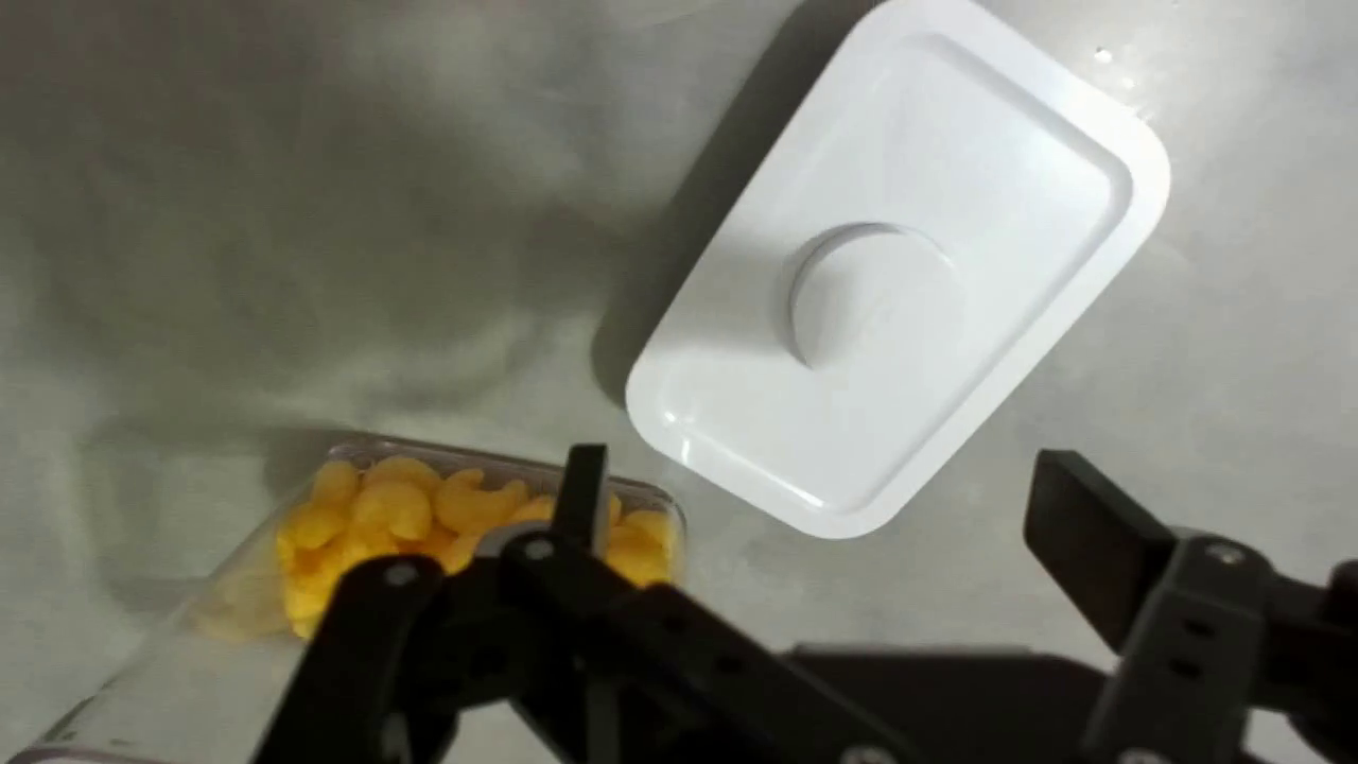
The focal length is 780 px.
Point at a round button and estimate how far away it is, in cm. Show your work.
Location: (878, 295)
Endpoints: (790, 301), (960, 284)
Span in pixels = √((960 − 790)² + (301 − 284)²) = 171 px
Actual span ≈ 5.2 cm
Depth = focal length × actual span / span in pixels = 780 × 5.2 / 171 = 23.7 cm
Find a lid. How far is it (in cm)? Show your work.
Location: (950, 205)
Endpoints: (746, 500), (1050, 60)
Span in pixels = √((1050 − 746)² + (500 − 60)²) = 535 px
Actual span ≈ 16.8 cm
Depth = focal length × actual span / span in pixels = 780 × 16.8 / 535 = 24.5 cm
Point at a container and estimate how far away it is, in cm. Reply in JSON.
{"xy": [181, 709], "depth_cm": 20.7}
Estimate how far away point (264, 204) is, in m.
0.273
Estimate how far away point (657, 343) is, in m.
0.255
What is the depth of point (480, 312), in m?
0.286
